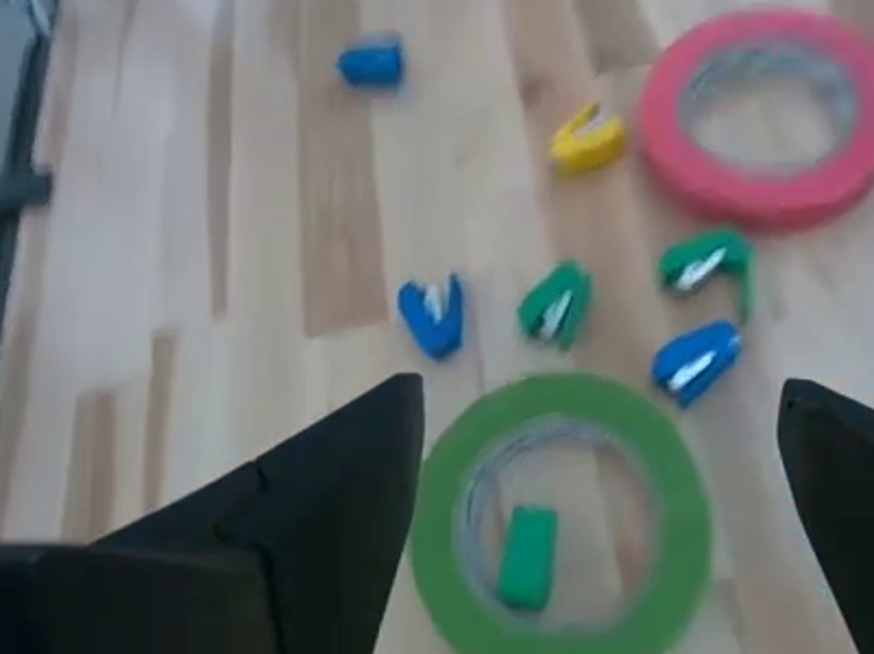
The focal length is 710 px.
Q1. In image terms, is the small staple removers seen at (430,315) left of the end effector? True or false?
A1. true

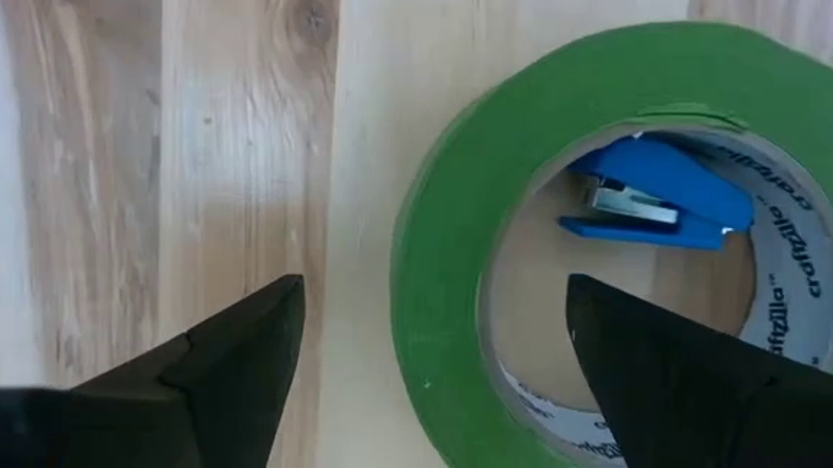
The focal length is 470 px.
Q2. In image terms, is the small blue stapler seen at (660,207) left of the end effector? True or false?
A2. false

